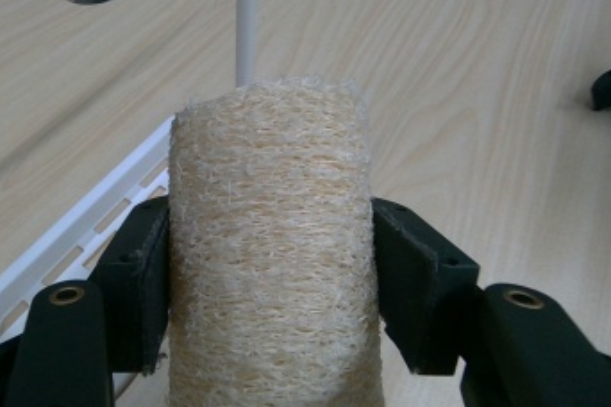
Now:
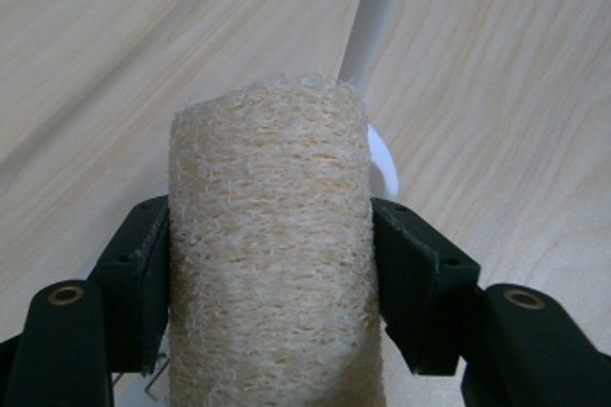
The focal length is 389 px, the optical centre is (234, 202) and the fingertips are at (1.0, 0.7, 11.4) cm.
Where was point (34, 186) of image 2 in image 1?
[38, 166]
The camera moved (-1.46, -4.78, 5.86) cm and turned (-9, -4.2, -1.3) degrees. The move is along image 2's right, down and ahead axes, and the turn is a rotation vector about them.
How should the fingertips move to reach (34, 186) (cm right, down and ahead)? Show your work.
Match in image 1: (38, 166)
Lens distortion: small
With the camera's turn undone = (38, 166) rotated by (9, 4.2, 1.3) degrees = (69, 101)
Parallax in y = 101 - 186 = -85 px
Pixels from centre = 101 - 202 = -101 px
Depth = (focal length * move down - pixels from centre * move ahead) / parallax = (389 * (-4.78) - (-101) * 5.86) / (-85) = (-1859.42 - (-591.86)) / (-85) = -1267.56 / (-85) = 14.9 cm
Right of the camera = (x - centre x) * depth / focal length = (34 - 234) * 14.9 / 389 = -7.7 cm
Down from the camera = (y - centre y) * depth / focal length = (186 - 202) * 14.9 / 389 = -0.6 cm
From the fingertips = (right, down, depth) - fingertips = (-7.7, -0.6, 14.9) - (1.0, 0.7, 11.4) = (-8.7, -1.3, 3.5) cm
Between the fingers? no
